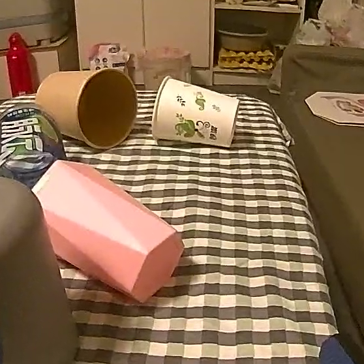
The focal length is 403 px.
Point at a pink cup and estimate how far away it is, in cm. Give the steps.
Pixel: (106, 228)
Endpoints: (76, 268), (129, 195)
Size in the image = sqrt((129 - 76)**2 + (268 - 195)**2) = 90 px
Real size ~ 5.8 cm
Distance = focal length * real size / size in the image = 403 * 5.8 / 90 = 26.0 cm
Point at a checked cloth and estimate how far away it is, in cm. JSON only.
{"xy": [195, 336], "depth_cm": 23.3}
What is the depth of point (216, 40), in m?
2.01
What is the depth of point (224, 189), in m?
0.36
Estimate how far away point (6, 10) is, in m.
1.74
